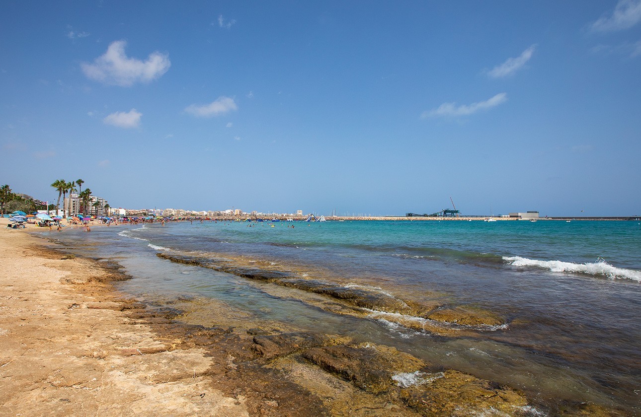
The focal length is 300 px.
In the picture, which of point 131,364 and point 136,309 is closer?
point 131,364

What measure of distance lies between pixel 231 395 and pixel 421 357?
356cm

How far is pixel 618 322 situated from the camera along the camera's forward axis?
8289mm

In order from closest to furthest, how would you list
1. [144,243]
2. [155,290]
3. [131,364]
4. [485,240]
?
[131,364] → [155,290] → [144,243] → [485,240]

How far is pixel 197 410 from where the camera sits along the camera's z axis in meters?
3.69

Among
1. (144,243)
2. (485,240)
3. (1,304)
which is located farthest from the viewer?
(485,240)

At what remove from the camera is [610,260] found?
20250 mm

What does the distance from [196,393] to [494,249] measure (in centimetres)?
2825

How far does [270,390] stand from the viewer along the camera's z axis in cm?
430

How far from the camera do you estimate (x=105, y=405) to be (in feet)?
11.9

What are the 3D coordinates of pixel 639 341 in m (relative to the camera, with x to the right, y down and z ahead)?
(7.45, 3.11, 7.06)

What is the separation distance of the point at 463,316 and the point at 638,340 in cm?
374

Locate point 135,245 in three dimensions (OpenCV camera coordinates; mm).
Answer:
(-17113, 3469, 27938)

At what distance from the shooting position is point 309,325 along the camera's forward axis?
291 inches

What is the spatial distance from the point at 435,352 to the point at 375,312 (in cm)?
286

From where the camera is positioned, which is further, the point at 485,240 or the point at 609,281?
the point at 485,240

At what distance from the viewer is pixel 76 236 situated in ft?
128

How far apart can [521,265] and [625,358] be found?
13735mm

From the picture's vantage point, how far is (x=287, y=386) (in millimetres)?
4445

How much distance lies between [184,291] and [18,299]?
4.22 meters

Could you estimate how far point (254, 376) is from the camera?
4.70 metres

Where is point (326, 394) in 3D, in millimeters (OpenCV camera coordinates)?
(82, 2658, 4316)
